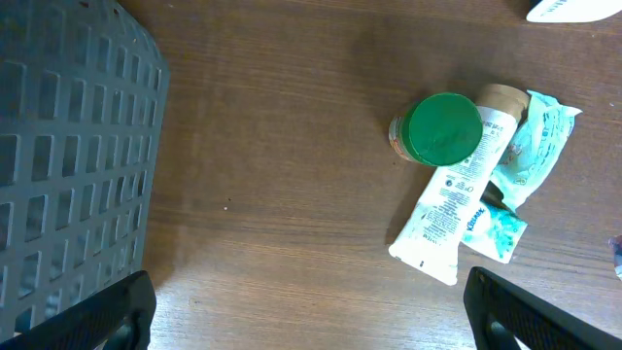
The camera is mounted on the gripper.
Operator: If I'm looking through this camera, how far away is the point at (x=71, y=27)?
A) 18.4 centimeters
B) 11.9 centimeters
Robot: A
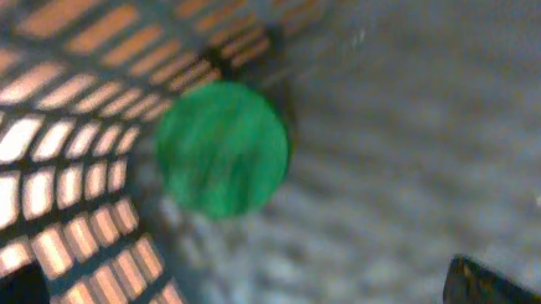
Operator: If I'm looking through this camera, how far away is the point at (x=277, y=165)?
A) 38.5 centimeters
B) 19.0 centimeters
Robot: B
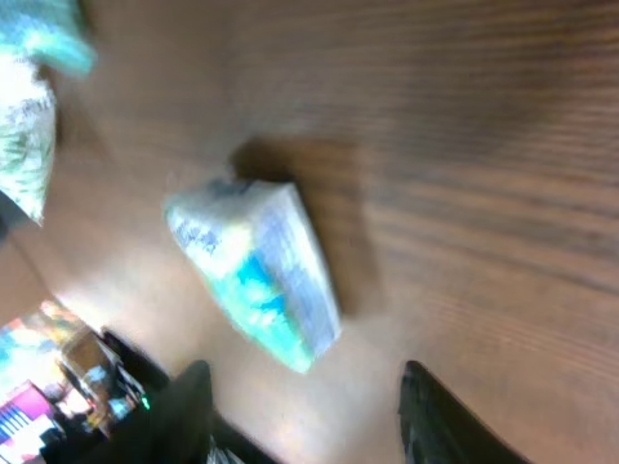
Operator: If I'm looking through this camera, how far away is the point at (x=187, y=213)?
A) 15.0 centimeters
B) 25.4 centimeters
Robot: A
